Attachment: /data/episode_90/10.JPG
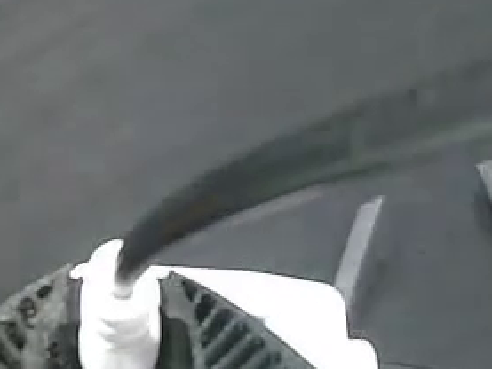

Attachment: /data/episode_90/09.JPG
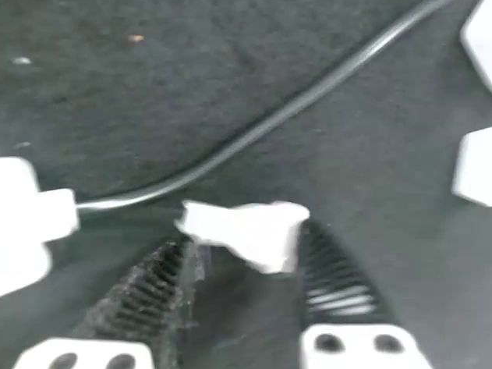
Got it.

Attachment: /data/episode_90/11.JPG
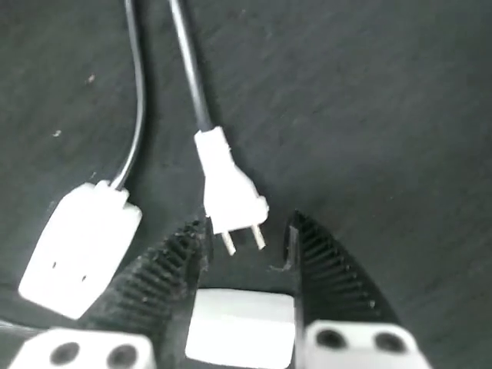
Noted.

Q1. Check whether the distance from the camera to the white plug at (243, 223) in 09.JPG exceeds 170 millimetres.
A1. Nope

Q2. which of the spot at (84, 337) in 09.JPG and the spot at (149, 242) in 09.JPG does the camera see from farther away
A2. The spot at (149, 242) in 09.JPG

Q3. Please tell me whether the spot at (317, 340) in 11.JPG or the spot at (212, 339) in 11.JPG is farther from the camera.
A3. The spot at (212, 339) in 11.JPG

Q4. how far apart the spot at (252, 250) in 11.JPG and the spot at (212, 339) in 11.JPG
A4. About 42 millimetres

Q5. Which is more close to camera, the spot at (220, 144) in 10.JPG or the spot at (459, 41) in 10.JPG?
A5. The spot at (220, 144) in 10.JPG

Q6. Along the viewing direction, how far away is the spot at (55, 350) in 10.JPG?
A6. About 112 millimetres

